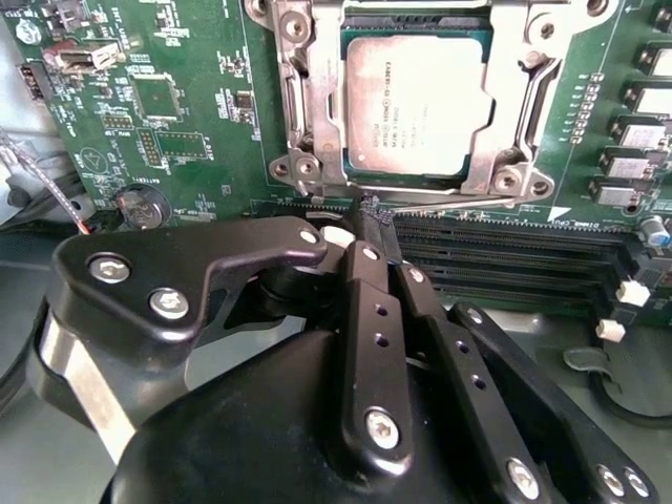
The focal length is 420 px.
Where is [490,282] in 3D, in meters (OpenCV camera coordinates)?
(0.065, 0.014, 0.173)

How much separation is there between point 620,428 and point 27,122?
0.907 feet

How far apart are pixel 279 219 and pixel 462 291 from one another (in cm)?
9.9

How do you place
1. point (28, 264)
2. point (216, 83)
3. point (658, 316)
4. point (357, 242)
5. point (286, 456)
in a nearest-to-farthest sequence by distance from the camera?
1. point (286, 456)
2. point (357, 242)
3. point (216, 83)
4. point (658, 316)
5. point (28, 264)

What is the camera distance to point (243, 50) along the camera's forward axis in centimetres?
13.5

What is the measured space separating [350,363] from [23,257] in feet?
0.762

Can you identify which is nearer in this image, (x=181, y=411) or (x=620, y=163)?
(x=181, y=411)

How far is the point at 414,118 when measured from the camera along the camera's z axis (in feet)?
0.425

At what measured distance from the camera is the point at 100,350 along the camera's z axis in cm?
6.9

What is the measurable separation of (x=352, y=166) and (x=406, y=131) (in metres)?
0.023

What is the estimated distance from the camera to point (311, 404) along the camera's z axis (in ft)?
0.234

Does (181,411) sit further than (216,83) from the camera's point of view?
No

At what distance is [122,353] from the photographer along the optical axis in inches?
2.69

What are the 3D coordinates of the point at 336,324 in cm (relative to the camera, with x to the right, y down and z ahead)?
(0.0, 1.7, 9.6)

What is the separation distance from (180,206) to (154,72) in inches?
2.27

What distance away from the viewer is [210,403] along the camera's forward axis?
6.3 cm

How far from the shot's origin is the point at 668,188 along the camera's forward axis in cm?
13.6

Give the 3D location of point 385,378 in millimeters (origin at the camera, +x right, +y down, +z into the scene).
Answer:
(9, 23, 74)

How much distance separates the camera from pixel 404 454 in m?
0.062

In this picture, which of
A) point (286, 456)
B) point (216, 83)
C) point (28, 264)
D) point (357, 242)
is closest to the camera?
point (286, 456)

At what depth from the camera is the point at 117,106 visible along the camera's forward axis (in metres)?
0.158

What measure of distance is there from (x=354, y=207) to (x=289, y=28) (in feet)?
0.197

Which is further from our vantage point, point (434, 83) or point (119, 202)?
point (119, 202)
